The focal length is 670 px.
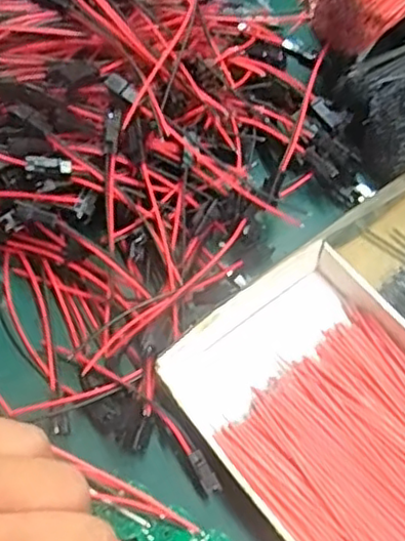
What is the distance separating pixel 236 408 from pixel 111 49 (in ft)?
0.559

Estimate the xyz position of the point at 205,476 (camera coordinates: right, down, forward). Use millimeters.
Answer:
(1, 81, 255)

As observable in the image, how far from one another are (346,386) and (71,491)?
4.84 inches

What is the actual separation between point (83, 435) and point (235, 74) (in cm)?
18.4

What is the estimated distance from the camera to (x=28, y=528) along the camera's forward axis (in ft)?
0.591

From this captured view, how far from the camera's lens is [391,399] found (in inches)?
10.50

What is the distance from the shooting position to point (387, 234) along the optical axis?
11.93 inches

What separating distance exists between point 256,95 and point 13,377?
17.1 cm

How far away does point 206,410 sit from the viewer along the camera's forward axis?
261 mm

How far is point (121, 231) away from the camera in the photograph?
0.979ft

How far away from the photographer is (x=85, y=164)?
0.292 metres

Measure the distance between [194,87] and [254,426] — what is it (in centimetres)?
14.8

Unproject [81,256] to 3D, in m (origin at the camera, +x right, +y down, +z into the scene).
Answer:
(-0.053, -0.005, 0.300)

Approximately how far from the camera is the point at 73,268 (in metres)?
0.299

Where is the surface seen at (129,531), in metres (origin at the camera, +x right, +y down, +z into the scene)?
(-0.028, 0.099, 0.246)

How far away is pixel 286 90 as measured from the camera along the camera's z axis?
33.2 cm

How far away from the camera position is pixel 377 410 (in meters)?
0.264

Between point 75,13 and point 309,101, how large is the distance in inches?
4.47
